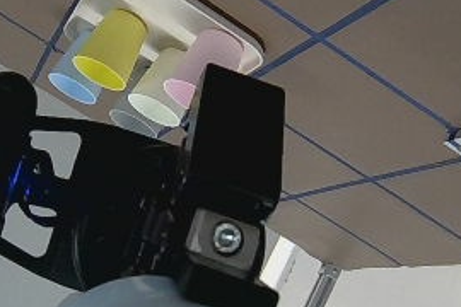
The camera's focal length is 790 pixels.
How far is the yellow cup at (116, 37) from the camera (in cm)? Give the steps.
Physical span ≈ 10.1 cm
Opposite edges: (94, 82), (129, 12)
Apparent span = √((129 - 94)² + (82 - 12)²) = 78 px
Distance = focal length · physical span / apparent span = 790 · 10.1 / 78 = 102.3 cm
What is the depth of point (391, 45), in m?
0.797
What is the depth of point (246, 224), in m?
0.203
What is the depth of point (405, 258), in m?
1.382
